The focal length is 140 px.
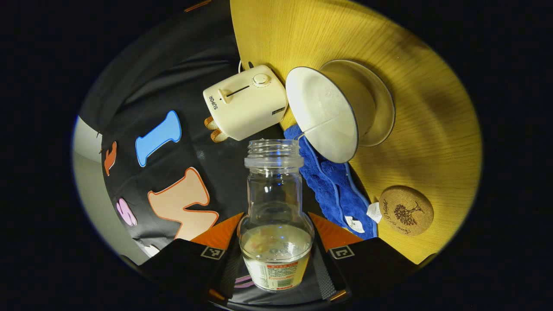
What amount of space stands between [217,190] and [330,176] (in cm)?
35.9

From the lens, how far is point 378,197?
0.16 meters

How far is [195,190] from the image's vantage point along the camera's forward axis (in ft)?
1.29

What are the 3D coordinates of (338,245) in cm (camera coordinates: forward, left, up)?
(6.7, -4.1, -6.6)

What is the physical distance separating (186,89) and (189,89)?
1.3 cm

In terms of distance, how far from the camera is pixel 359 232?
21.7 cm

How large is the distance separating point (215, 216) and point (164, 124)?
0.41m

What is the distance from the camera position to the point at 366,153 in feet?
0.49

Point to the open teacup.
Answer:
[328, 112]

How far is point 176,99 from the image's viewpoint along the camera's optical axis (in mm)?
357

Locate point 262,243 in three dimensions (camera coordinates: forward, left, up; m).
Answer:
(0.076, 0.009, -0.066)

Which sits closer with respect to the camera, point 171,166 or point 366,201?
point 366,201

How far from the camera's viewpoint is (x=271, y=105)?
0.775ft

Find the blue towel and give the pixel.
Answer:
(332,185)

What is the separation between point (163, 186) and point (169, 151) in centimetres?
15.5

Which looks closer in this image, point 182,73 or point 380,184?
point 380,184

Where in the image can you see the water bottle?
[275, 207]

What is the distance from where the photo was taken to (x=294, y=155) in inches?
3.54

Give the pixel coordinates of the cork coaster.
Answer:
[406,211]

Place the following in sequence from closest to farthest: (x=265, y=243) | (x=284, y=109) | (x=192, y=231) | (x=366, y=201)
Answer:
1. (x=265, y=243)
2. (x=366, y=201)
3. (x=284, y=109)
4. (x=192, y=231)

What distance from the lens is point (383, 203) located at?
136 mm
